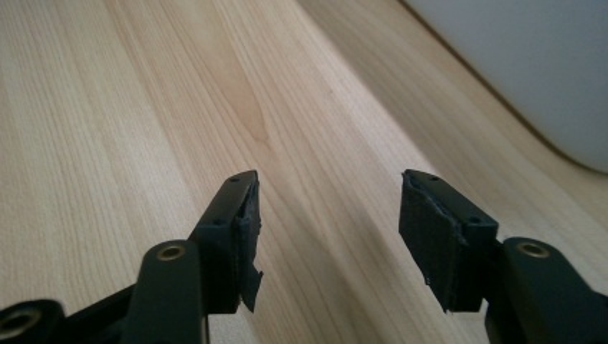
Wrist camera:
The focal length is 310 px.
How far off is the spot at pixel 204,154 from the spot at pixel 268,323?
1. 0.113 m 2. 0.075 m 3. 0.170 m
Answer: 2
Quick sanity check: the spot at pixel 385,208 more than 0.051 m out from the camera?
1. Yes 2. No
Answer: 1
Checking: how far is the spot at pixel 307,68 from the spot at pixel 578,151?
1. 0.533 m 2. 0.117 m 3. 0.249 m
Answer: 2
